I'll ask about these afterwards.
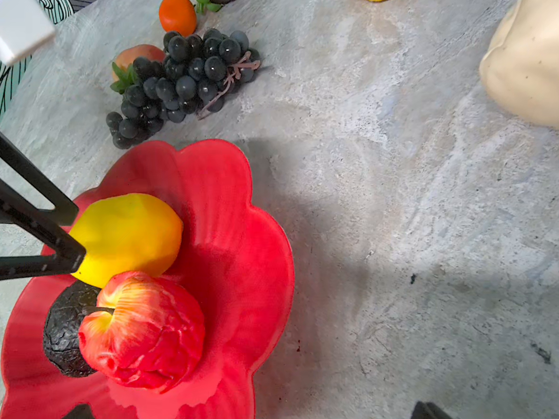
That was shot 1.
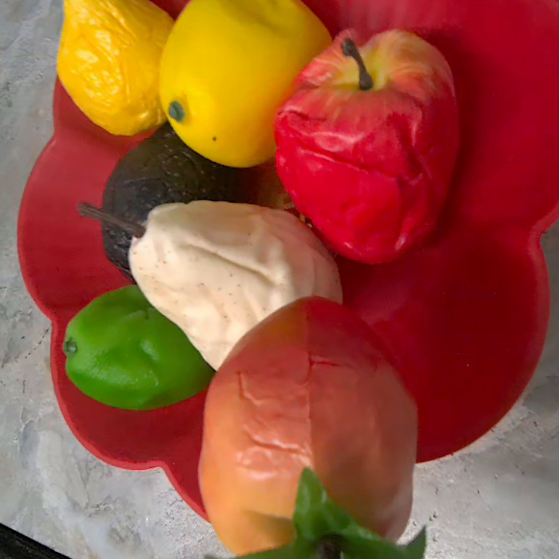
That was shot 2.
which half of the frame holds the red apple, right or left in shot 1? left
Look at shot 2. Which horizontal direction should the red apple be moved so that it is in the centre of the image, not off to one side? left
